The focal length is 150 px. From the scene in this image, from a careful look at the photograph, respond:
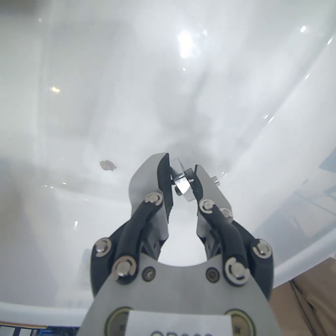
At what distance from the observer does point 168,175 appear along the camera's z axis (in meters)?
0.119

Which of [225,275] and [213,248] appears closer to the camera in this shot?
[225,275]

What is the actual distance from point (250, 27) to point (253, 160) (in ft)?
0.364

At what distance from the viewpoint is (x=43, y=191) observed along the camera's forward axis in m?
0.144

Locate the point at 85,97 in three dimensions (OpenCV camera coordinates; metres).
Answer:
(-0.056, -0.048, 0.103)

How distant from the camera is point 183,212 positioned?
0.190 meters

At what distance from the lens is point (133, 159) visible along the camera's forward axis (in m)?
0.137

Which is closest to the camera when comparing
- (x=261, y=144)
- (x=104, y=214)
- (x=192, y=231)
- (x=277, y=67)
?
(x=277, y=67)

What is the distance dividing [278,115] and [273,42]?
58 mm

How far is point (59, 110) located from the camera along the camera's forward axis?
10.6 cm

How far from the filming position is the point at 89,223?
0.178 metres

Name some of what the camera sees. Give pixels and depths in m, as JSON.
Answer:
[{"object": "white tray", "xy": [67, 95], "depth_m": 0.101}]

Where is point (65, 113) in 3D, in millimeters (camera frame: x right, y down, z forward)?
(-72, -39, 108)

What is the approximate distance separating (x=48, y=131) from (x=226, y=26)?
0.142 metres

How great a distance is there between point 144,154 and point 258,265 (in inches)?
4.31

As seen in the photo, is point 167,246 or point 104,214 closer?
point 104,214

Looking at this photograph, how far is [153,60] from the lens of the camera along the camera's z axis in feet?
0.316

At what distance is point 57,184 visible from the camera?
14.2cm
